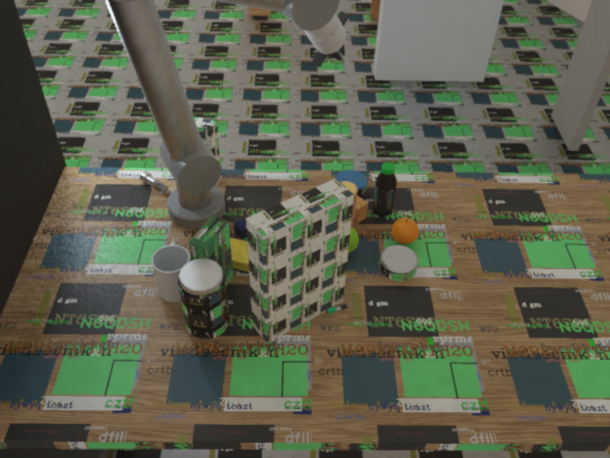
Q1. So how far away from us is the box at <298, 258> in this picture? Reply in plain English.
A1. The distance between the lens and the box at <298, 258> is 1.1 m.

Q2. What's the camera's distance to the jar at <204, 298>? Reply in plain English.
A2. From where the picture was taken, the jar at <204, 298> is about 1.2 m away.

Q3. Tell which is farther away: the bottle at <385, 191> or the surface at <233, 165>. Reply in plain English.
A3. Of the bottle at <385, 191> and the surface at <233, 165>, the one sitting further away is the surface at <233, 165>.

Q4. Say which is nearer to the lens: the surface at <142, 37> or the bolt at <152, 181>. Reply in plain English.
A4. Between the surface at <142, 37> and the bolt at <152, 181>, the lens is nearest to the surface at <142, 37>.

Q5. Along the viewing direction, how far away is the surface at <170, 260>? Reply in plain English.
A5. In camera coordinates, the surface at <170, 260> has a depth of 1.3 m.

Q6. For my depth test, please say which of the surface at <359, 209> and the surface at <195, 295> is the farther object. Reply in plain English.
A6. Depth comparison of the surface at <359, 209> and the surface at <195, 295>: the farther is the surface at <359, 209>.

